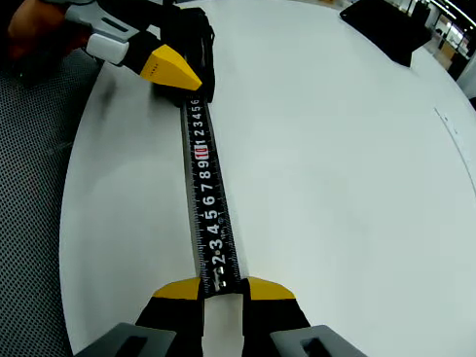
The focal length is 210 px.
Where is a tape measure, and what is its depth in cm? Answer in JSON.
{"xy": [212, 231], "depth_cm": 11.9}
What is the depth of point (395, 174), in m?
0.15
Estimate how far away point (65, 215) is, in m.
0.14
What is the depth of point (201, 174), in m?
0.14
